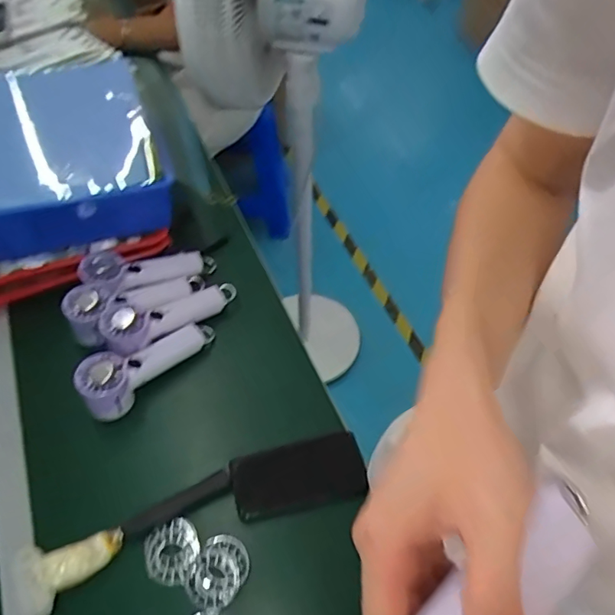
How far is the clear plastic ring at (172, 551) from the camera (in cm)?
56.4
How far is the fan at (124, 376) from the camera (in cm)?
68.7
